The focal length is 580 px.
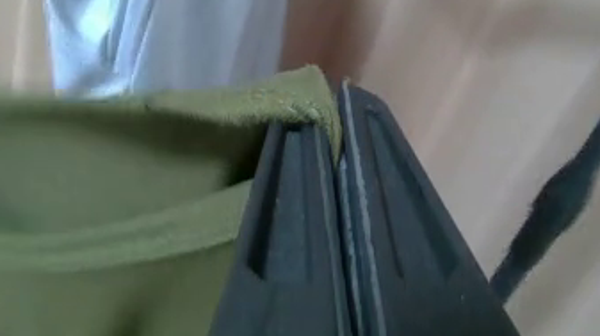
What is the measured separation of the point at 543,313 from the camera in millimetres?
776

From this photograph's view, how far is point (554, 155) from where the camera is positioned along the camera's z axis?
665 millimetres

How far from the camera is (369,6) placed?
0.649 m

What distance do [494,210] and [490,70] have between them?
0.606 ft

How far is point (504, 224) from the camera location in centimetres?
72.9

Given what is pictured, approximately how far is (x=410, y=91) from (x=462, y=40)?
86 mm

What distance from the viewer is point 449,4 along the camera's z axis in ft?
2.024

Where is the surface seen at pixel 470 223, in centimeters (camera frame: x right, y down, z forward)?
(21.6, 6.9, 74.4)

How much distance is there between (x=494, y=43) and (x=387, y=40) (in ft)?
0.384

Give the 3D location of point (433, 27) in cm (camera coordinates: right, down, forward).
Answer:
(14.8, -15.7, 63.5)

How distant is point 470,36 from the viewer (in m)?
0.627

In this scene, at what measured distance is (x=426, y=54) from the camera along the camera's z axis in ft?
2.142

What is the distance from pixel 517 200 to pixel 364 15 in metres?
0.290

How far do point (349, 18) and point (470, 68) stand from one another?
148 mm

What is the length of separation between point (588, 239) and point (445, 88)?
0.253 metres

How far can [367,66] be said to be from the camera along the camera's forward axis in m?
0.687

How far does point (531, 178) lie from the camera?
0.687 metres

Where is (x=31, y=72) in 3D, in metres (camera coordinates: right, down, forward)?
(-0.401, -0.144, 0.842)
